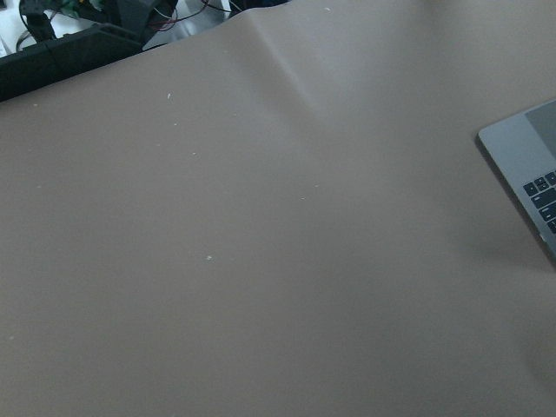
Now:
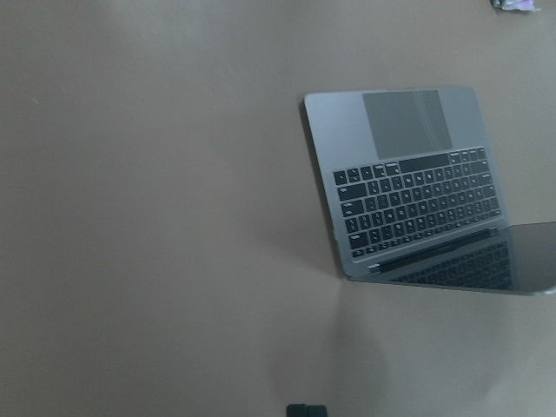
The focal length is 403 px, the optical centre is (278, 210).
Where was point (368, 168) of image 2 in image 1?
[552, 173]
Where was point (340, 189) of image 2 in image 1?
[533, 199]
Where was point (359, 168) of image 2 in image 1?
[543, 176]
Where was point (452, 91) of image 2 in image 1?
out of view
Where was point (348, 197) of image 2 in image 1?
[544, 203]
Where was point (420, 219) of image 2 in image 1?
out of view
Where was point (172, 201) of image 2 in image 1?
[408, 243]
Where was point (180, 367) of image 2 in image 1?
[454, 367]
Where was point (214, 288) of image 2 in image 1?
[459, 302]
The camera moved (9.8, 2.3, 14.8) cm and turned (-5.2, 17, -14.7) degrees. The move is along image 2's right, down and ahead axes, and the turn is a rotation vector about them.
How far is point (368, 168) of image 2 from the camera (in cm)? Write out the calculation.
Same point in image 1: (552, 173)
Lens distortion: small
With the camera's turn undone = (552, 173) rotated by (5.2, -17, 14.7) degrees = (409, 191)
Shift in x = 409 - 368 = 41 px
Pixels from centre = 409 - 278 = 131 px
Depth = (focal length × move right - pixels from centre × move ahead) / shift = (403 × 9.8 - 131 × 14.8) / 41 = (3949.4 - 1938.8) / 41 = 2010.6 / 41 = 49.0 cm
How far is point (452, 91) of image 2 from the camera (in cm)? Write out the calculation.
Same point in image 1: out of view, so can't triangulate
Depth by eye ≈ 57.9 cm
